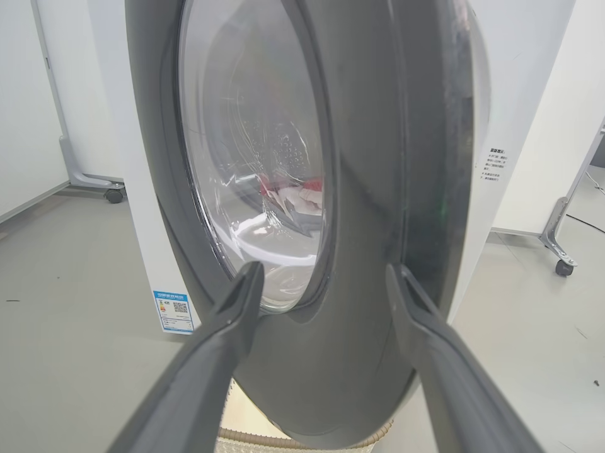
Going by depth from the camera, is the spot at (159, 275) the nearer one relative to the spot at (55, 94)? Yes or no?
yes
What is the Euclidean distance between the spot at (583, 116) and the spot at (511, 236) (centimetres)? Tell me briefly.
~48.6 centimetres
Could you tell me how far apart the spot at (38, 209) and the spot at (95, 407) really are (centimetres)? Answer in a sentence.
I get 90.8 centimetres.
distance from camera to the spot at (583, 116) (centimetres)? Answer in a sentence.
It's roughly 86.8 centimetres from the lens.
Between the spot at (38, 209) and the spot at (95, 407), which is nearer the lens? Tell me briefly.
The spot at (95, 407), I think.
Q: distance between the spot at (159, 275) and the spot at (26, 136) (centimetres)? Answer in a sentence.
I get 80.4 centimetres.
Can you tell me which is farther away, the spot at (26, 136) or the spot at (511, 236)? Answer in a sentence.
The spot at (511, 236) is deeper.
